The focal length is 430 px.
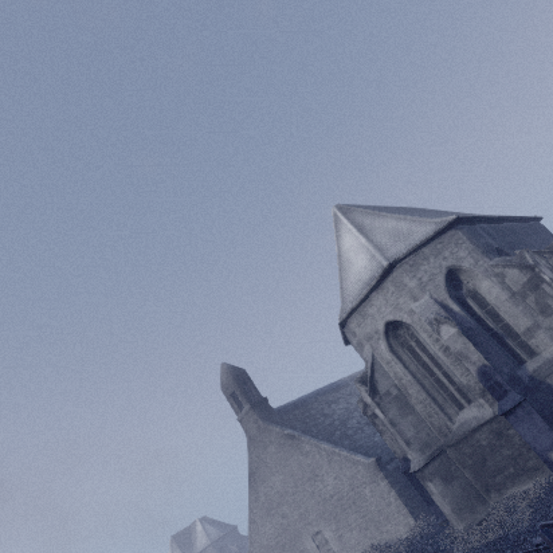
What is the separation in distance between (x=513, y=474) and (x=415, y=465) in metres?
2.68

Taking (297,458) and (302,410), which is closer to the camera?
(297,458)

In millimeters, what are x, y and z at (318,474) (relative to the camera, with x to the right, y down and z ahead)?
(2206, 10186, 21180)

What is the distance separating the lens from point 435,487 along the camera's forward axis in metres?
12.0

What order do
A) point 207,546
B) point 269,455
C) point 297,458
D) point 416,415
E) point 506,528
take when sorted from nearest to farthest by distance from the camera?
1. point 506,528
2. point 416,415
3. point 297,458
4. point 269,455
5. point 207,546

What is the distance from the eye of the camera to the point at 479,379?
431 inches

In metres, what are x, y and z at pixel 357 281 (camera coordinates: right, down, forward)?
(2.92, 0.23, 15.11)

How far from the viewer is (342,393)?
2830cm

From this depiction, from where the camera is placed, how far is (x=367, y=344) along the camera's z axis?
14.4 m

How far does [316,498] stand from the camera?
2161 cm

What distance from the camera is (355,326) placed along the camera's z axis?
14.7m

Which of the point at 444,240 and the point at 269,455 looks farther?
the point at 269,455

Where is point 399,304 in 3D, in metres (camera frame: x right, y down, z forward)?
(3.99, 0.94, 13.60)

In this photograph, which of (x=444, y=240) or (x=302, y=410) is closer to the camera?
(x=444, y=240)

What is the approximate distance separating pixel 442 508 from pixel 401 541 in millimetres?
5551

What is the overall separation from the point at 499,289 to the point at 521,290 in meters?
0.59

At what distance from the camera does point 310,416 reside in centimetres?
2485

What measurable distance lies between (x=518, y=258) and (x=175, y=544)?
73.9 meters

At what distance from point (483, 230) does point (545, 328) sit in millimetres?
4509

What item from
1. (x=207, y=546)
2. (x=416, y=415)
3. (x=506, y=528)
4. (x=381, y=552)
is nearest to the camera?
(x=506, y=528)

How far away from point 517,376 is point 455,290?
3.20 meters

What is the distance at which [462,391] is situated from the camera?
12.8m

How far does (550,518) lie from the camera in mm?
8191
